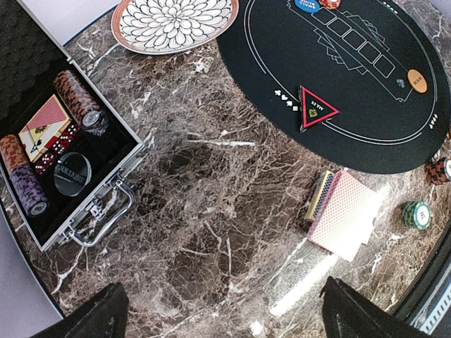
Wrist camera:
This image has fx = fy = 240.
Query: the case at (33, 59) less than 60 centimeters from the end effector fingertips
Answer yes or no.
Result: Yes.
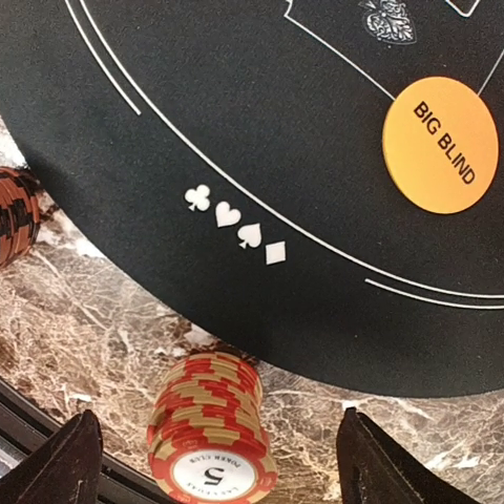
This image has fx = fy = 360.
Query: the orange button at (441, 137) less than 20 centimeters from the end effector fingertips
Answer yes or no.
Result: Yes.
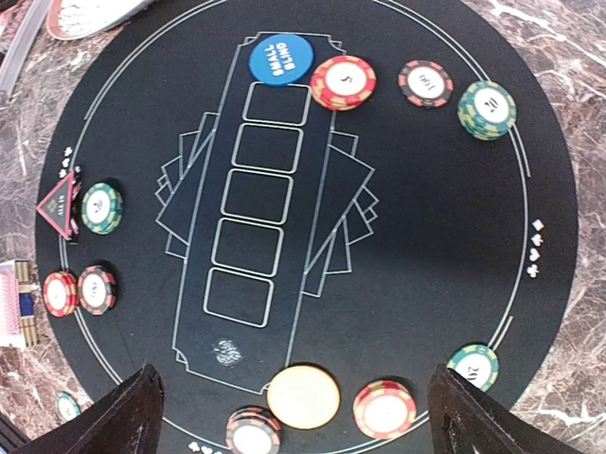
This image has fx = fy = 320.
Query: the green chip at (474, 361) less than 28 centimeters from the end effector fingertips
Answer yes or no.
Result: Yes.
